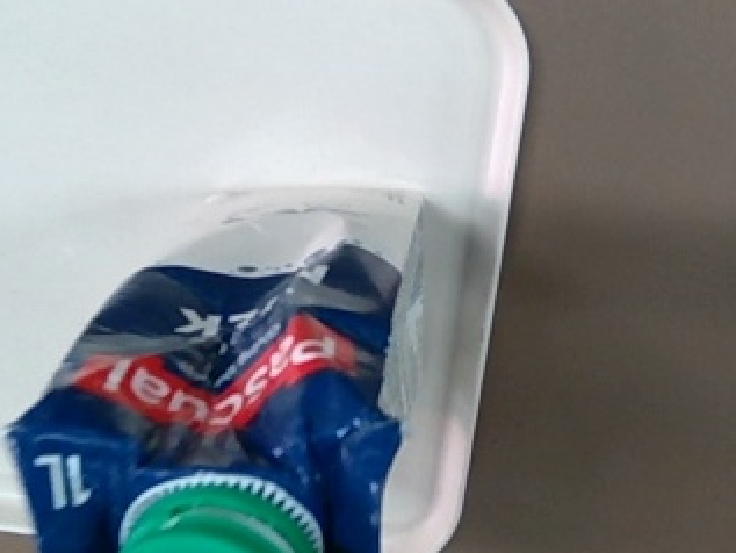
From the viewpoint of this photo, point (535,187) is 30.9cm away.
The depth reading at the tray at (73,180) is 31.6cm.
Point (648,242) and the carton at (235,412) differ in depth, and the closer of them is the carton at (235,412).
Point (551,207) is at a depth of 31.1cm.
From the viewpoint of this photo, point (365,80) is 30.0cm away.
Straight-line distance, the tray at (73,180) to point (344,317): 18.1cm.
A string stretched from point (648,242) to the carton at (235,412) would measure 20.1cm.
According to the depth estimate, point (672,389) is 32.6cm from the camera.
